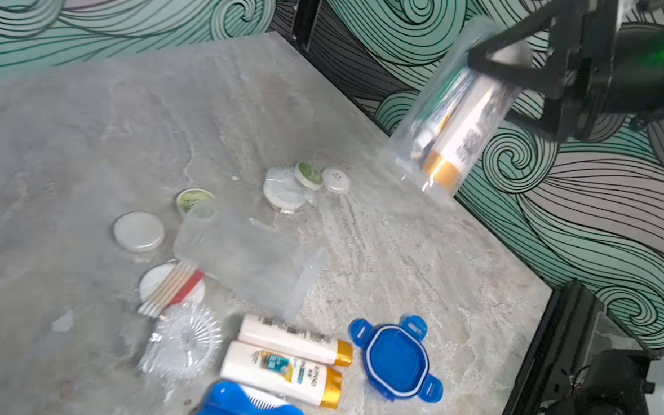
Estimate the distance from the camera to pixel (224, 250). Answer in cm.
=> Depth: 46.3 cm.
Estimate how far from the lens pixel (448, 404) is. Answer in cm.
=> The camera is 42.3 cm from pixel (448, 404).
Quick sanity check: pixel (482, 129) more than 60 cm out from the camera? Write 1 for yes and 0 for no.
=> 0
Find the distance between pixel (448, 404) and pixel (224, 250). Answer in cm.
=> Roughly 31.9 cm.
